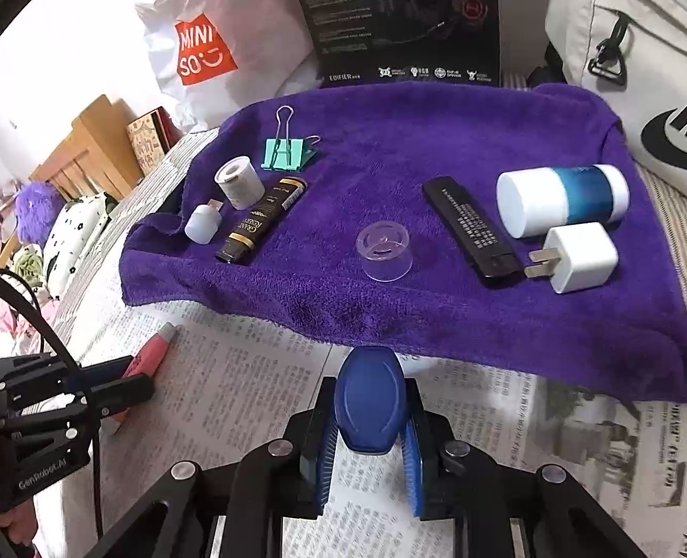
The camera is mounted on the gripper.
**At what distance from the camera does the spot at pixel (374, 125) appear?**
25 centimetres

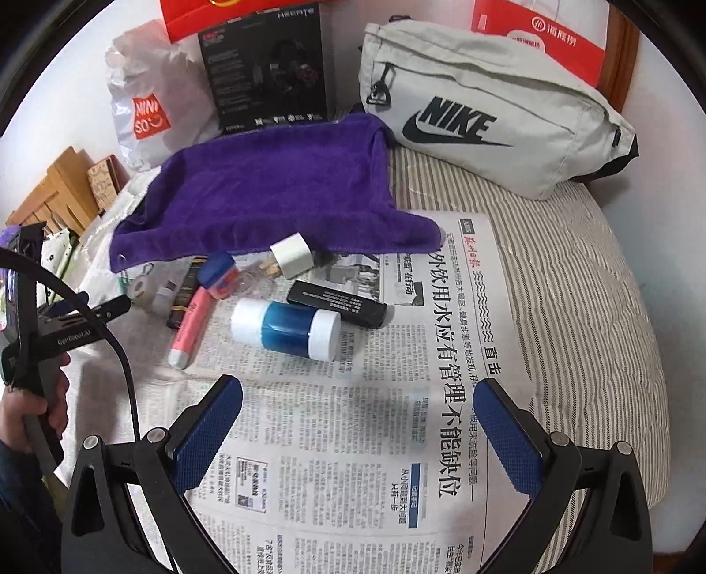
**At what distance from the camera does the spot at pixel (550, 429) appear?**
16 centimetres

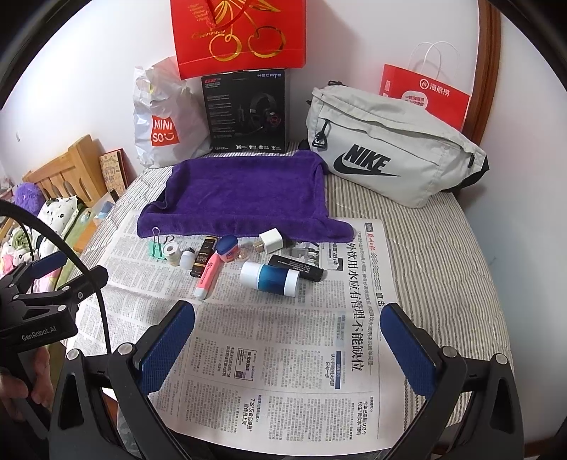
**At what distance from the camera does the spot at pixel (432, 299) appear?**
28 centimetres

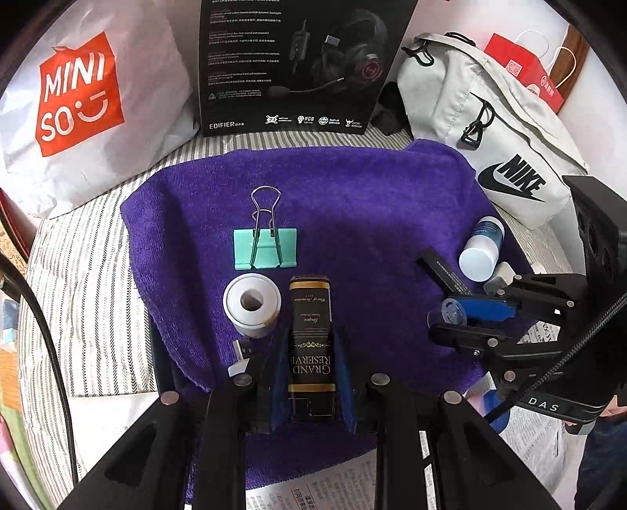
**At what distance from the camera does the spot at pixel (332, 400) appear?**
10 centimetres

